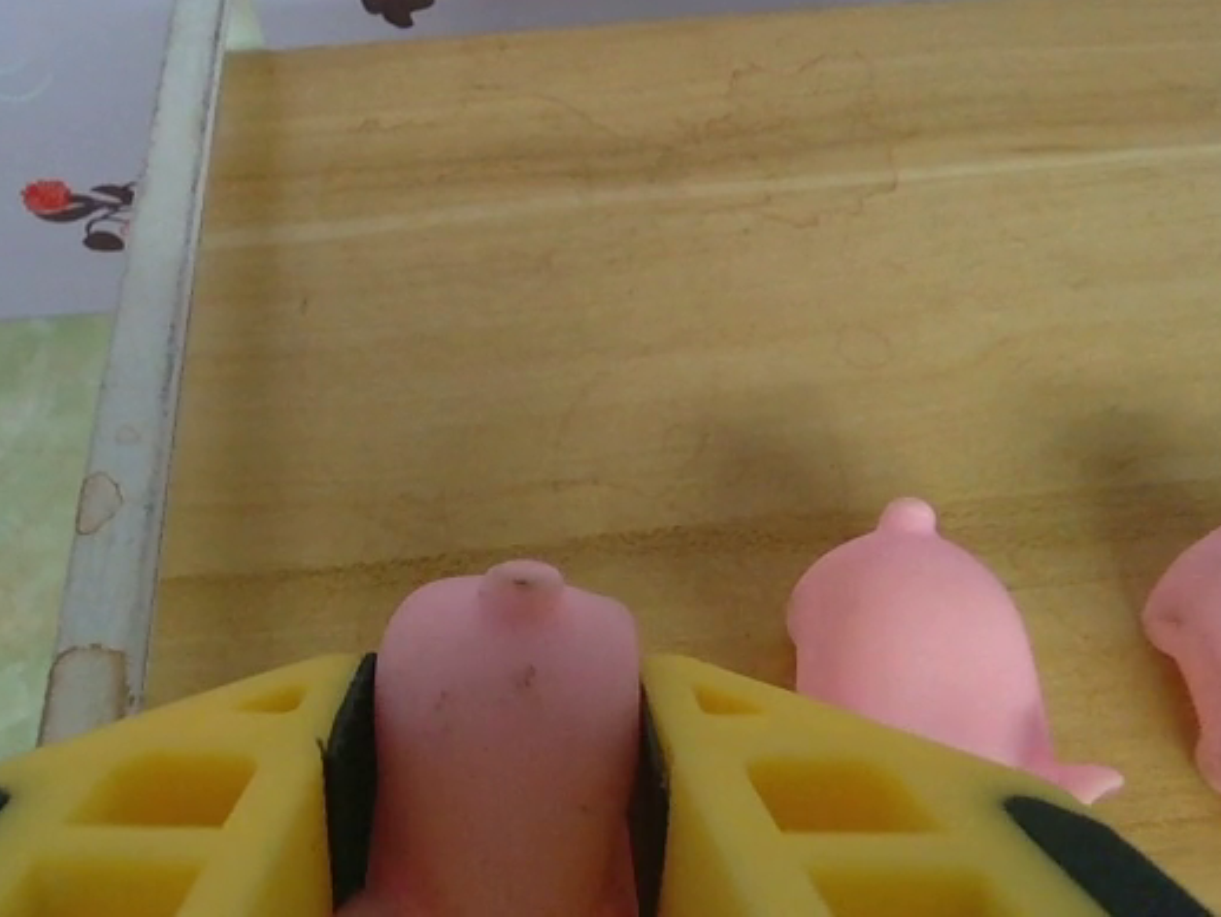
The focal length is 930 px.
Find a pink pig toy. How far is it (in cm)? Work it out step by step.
Location: (505, 691)
Edges: (377, 737), (636, 743)
Apparent size = √((636 − 377)² + (743 − 737)²) = 259 px
Physical size ≈ 2.2 cm
Depth = focal length × physical size ÷ apparent size = 930 × 2.2 ÷ 259 = 7.9 cm
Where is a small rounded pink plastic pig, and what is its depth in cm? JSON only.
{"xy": [1191, 616], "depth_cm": 12.2}
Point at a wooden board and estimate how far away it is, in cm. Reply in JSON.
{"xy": [632, 305], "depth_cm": 17.1}
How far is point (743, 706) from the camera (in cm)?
7.8
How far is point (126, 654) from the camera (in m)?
0.12
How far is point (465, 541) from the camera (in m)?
0.15
